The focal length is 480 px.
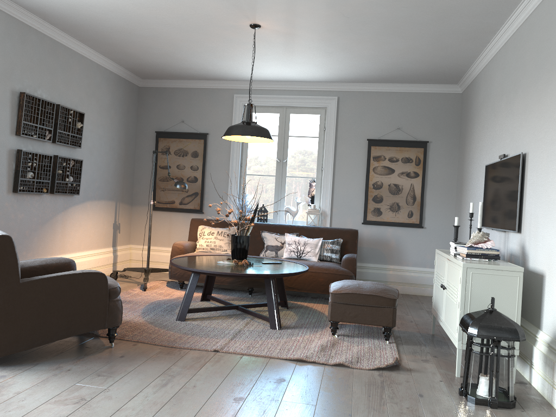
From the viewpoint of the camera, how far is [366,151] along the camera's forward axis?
6.43 metres

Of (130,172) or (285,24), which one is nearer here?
(285,24)

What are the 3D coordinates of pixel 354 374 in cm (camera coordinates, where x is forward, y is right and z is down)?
(312, 50, 109)

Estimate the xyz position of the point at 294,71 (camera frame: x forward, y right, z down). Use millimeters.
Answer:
(6035, 201, -1672)

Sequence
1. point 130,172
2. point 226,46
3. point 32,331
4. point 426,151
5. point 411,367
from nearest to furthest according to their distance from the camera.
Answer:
1. point 32,331
2. point 411,367
3. point 226,46
4. point 426,151
5. point 130,172

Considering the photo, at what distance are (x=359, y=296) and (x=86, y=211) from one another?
3.63 m

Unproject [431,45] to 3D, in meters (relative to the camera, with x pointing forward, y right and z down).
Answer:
(4.78, 1.52, -1.59)

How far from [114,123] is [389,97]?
3.65 metres

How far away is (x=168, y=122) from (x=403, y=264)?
150 inches

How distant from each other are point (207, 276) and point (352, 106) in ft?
10.2

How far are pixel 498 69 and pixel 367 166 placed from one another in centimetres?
217

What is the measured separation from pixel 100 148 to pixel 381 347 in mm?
4235

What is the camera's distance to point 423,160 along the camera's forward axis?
20.6 ft

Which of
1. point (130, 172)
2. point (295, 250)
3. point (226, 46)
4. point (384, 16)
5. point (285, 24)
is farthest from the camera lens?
point (130, 172)

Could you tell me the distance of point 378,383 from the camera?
2978 millimetres

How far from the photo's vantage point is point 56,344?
3.36 m

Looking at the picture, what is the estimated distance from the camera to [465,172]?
5.74 meters

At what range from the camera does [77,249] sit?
5.70m

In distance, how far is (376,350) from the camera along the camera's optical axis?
3629 mm

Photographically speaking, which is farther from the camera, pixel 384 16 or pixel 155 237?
pixel 155 237

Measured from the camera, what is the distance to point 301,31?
4613 millimetres

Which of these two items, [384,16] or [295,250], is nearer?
[384,16]

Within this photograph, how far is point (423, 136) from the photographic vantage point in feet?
20.7
